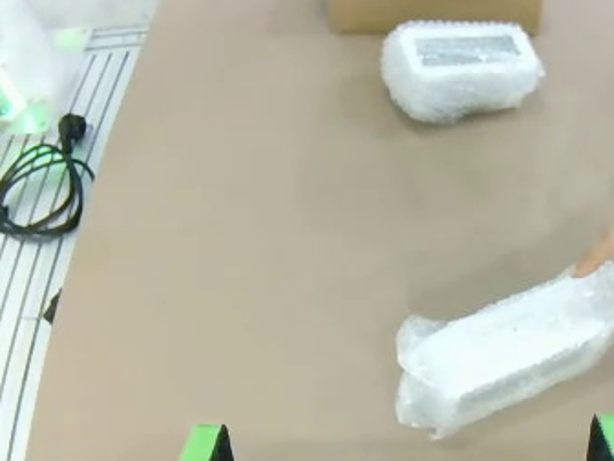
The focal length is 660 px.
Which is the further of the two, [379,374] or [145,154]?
[145,154]

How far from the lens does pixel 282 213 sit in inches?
24.61

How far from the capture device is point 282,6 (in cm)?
80.6

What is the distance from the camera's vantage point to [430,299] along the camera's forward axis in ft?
1.81

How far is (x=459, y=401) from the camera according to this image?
42.7cm

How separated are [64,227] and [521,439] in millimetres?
609

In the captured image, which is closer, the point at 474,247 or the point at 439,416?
the point at 439,416

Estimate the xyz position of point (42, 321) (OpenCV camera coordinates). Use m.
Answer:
(-0.318, 0.105, 0.753)

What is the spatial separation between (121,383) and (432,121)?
1.283ft

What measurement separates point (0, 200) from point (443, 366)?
68.3 cm

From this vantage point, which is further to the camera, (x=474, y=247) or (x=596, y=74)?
(x=596, y=74)

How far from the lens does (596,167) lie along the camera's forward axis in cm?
60.4

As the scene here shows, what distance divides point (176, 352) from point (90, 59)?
64.3 cm

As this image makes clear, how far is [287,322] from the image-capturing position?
55.8cm

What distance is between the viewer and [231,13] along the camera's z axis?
81.2 centimetres

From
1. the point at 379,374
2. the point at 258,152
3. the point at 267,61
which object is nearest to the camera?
the point at 379,374

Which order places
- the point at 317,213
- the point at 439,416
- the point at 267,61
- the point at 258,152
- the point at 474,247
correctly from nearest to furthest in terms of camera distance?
the point at 439,416 → the point at 474,247 → the point at 317,213 → the point at 258,152 → the point at 267,61

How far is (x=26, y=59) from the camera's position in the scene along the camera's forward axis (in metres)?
0.91

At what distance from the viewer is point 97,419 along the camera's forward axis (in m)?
0.53

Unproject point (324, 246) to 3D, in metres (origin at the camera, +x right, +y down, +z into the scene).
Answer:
(0.015, 0.014, 0.597)

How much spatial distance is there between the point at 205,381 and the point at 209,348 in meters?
0.03

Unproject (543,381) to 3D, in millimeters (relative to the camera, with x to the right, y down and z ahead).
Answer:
(180, 116, 480)

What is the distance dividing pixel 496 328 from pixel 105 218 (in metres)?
0.40
